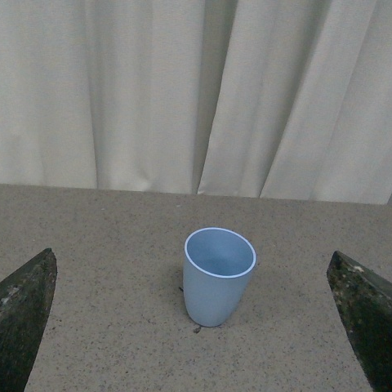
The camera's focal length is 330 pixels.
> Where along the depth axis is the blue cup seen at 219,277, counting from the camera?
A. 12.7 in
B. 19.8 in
A
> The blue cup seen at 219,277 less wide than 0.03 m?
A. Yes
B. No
B
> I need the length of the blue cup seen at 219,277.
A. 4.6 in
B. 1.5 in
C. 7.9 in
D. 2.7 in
A
